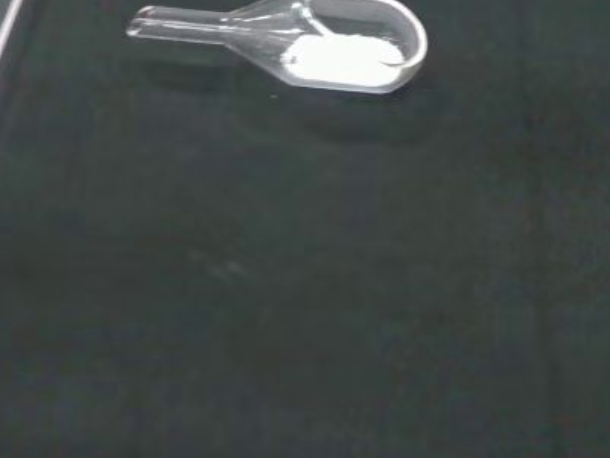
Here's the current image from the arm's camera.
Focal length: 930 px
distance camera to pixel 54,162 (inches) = 12.5
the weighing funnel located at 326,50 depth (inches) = 13.2
